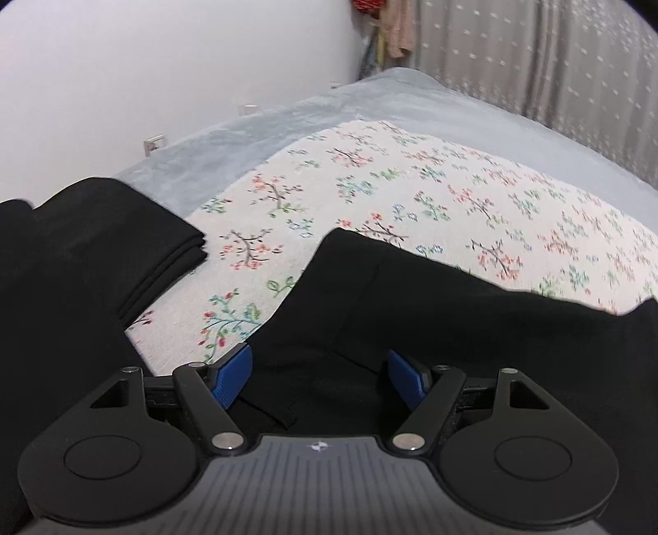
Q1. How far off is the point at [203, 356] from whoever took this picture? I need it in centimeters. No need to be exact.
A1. 16 centimeters

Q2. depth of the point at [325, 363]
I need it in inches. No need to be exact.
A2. 6 inches

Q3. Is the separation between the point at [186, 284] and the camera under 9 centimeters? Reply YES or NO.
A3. NO

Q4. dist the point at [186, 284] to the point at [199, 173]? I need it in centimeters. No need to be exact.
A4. 17 centimeters

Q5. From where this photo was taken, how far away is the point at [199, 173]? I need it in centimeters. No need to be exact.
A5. 31 centimeters

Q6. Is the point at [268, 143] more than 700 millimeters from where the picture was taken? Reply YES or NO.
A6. NO

